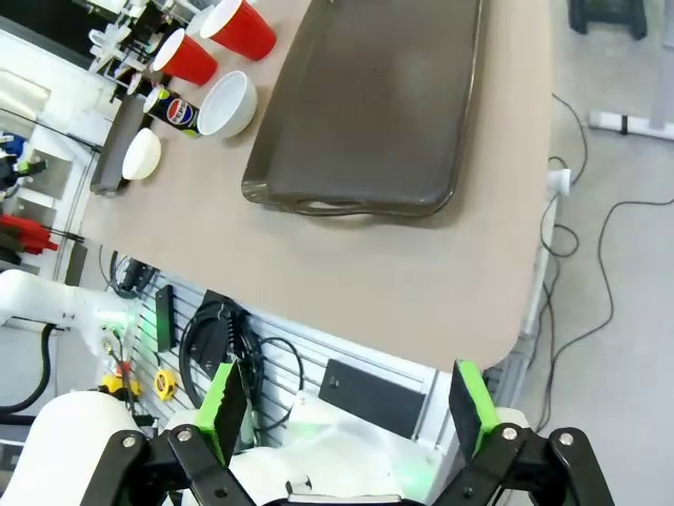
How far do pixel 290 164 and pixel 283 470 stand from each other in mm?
355

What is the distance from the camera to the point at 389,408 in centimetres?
46.3

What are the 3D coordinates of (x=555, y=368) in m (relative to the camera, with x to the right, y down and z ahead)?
(0.640, 0.317, 0.965)

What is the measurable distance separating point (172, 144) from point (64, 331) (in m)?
3.93

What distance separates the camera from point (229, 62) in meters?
0.66

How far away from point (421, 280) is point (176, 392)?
0.65m

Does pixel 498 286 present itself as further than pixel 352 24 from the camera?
No

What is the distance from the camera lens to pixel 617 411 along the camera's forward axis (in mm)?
819

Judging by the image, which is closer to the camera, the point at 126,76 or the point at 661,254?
the point at 661,254

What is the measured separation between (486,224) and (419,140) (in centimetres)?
11.5

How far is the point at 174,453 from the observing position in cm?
8.5

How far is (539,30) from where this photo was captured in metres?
0.31

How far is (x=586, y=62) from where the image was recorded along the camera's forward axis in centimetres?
106.2

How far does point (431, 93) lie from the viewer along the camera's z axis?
37.4 centimetres

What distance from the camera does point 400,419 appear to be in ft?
1.48

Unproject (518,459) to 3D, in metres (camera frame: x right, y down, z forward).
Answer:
(0.047, 0.051, 0.082)

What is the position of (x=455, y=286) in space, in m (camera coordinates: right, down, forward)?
(0.102, 0.022, 0.320)

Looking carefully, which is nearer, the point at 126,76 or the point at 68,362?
the point at 126,76

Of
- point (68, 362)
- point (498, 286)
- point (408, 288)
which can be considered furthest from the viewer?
point (68, 362)

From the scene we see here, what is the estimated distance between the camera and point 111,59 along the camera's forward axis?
9.229 ft

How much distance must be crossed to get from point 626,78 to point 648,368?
981mm

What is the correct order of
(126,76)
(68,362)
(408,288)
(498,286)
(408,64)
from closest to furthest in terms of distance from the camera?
(498,286)
(408,288)
(408,64)
(126,76)
(68,362)

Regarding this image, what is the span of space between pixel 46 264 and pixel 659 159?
197.46 inches
